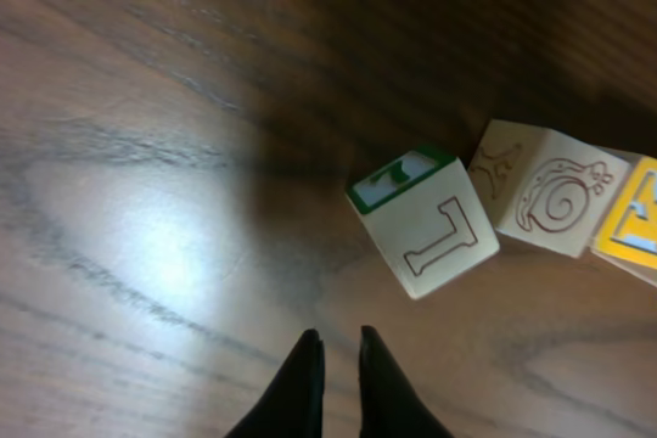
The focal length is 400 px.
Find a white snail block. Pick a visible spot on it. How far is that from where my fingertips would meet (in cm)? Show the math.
Where the fingertips would meet: at (332, 362), depth ≈ 9.5 cm
White snail block: at (546, 178), depth ≈ 10.6 cm
Ahead = object depth - fingertip depth = 10.6 - 9.5 = 1.1 cm
Right of the fingertips ≈ 5.8 cm
Down from the fingertips ≈ -4.5 cm
Total distance = sqrt(ahead^2 + right^2 + down^2) = sqrt(1.1^2 + 5.8^2 + (-4.5)^2) = 7.4 cm
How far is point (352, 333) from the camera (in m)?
0.148
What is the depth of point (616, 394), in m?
0.178
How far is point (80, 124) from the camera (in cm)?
11.3
